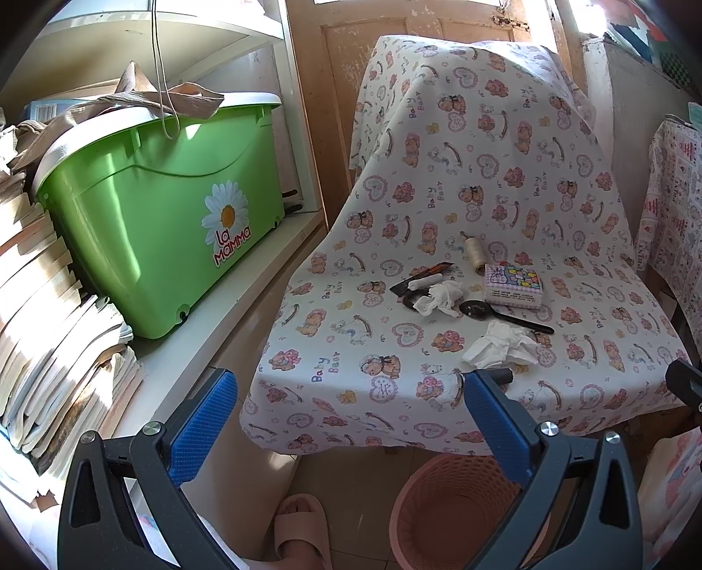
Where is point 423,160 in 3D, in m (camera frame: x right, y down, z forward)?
(0.102, -0.180, 0.327)

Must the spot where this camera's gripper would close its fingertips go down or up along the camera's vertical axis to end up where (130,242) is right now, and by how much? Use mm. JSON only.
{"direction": "up", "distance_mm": 87}

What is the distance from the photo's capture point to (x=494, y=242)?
0.359 metres

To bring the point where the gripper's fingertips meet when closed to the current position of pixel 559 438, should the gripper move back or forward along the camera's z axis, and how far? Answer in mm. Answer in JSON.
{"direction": "back", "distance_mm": 76}

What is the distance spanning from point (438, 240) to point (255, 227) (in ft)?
1.004

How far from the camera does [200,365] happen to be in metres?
0.270

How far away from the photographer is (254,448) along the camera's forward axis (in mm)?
358

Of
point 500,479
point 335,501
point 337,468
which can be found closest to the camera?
point 500,479

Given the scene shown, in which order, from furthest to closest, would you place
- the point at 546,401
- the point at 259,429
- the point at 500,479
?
the point at 500,479
the point at 259,429
the point at 546,401

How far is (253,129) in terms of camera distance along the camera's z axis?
37.3 centimetres

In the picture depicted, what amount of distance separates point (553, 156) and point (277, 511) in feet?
2.636

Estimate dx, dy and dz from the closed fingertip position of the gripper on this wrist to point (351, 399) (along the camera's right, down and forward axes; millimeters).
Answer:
(2, 62, 102)

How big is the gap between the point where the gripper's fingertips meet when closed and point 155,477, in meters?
0.101

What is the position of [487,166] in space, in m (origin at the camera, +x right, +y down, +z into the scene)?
(0.190, -0.173, 0.306)

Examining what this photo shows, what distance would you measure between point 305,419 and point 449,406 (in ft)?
0.617

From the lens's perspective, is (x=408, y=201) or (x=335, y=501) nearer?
(x=408, y=201)

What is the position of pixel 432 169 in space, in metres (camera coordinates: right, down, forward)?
(0.116, -0.170, 0.333)

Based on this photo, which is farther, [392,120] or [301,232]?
[301,232]

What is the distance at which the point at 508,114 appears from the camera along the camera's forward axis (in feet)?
0.830

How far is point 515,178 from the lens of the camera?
0.302m

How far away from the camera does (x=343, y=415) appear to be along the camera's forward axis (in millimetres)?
255

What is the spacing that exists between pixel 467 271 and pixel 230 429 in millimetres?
395

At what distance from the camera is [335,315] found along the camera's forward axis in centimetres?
31.8

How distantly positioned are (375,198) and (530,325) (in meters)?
0.248

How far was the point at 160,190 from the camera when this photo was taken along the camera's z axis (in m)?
0.234

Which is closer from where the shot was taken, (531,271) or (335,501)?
(531,271)

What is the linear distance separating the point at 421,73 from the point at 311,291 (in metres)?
0.347
